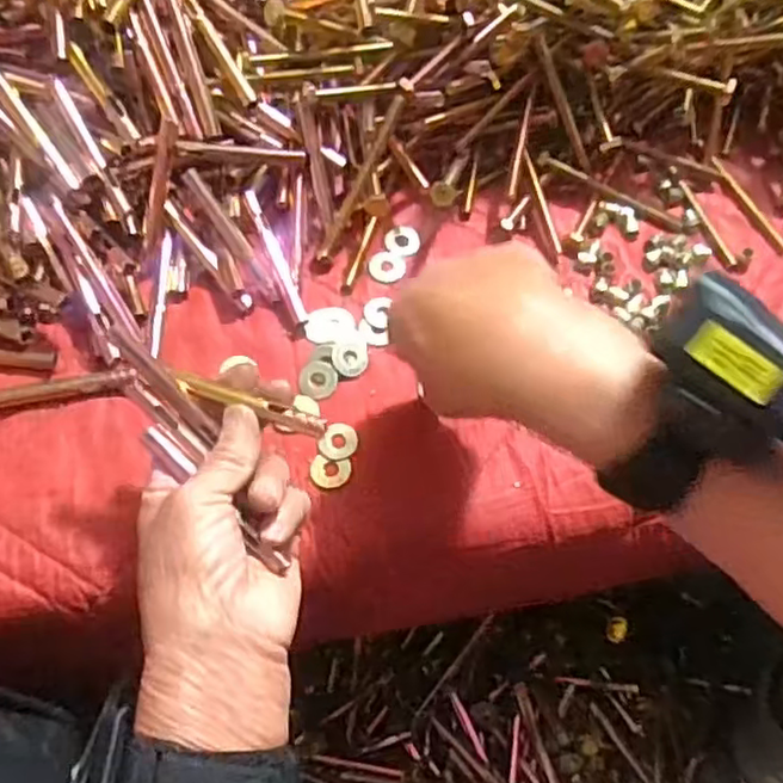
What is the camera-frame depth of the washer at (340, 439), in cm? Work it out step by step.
Edges: (317, 441), (358, 441)
Real size across the line of sight: about 2.2 cm
Apparent size = 358 - 317 = 41 px
Focal length: about 790 px
Depth = focal length * real size / apparent size = 790 * 2.2 / 41 = 42.4 cm
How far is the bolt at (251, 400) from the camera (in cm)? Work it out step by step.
Edges: (171, 371), (326, 429)
Real size across the line of sight: about 7.6 cm
Apparent size = sqrt((326 - 171)^2 + (429 - 371)^2) = 165 px
Depth = focal length * real size / apparent size = 790 * 7.6 / 165 = 36.4 cm
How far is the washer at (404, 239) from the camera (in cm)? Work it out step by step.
Edges: (383, 241), (420, 241)
Real size across the line of sight: about 2.3 cm
Apparent size = 420 - 383 = 37 px
Depth = focal length * real size / apparent size = 790 * 2.3 / 37 = 49.1 cm
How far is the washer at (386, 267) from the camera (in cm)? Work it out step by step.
Edges: (367, 267), (406, 267)
Real size across the line of sight: about 2.4 cm
Apparent size = 406 - 367 = 39 px
Depth = focal length * real size / apparent size = 790 * 2.4 / 39 = 48.6 cm
